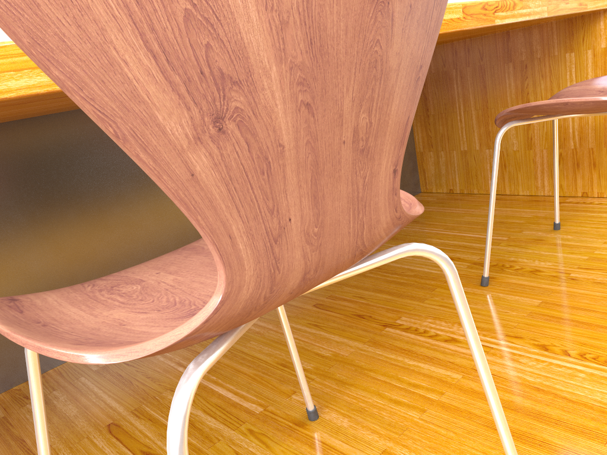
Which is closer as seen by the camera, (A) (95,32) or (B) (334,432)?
(A) (95,32)

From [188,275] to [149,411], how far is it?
57 cm

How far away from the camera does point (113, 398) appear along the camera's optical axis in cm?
104

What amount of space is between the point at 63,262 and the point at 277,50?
1.07m

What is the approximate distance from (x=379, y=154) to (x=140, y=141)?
0.64 ft

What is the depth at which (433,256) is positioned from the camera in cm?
48

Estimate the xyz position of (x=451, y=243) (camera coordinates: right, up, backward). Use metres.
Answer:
(0.43, -0.05, -1.52)

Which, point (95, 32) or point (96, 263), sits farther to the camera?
point (96, 263)

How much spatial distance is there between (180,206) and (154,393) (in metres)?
0.83

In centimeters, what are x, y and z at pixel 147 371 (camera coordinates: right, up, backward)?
(-33, -31, -112)

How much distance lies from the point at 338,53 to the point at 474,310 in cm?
88

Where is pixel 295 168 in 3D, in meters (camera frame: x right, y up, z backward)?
(-0.01, 0.04, -0.34)

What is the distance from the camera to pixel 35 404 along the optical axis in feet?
1.75

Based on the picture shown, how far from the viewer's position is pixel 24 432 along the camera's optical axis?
98 cm

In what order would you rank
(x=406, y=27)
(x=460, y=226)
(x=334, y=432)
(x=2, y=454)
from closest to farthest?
(x=406, y=27) < (x=334, y=432) < (x=2, y=454) < (x=460, y=226)

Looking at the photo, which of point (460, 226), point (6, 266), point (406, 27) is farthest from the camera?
point (460, 226)

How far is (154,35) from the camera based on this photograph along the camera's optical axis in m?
0.26

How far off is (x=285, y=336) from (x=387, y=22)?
0.52 m

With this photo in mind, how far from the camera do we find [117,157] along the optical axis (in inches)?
50.4

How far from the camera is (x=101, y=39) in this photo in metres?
0.24

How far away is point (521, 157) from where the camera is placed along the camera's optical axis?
70.9 inches

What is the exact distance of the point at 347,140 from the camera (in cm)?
37

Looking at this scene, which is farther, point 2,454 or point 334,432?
point 2,454
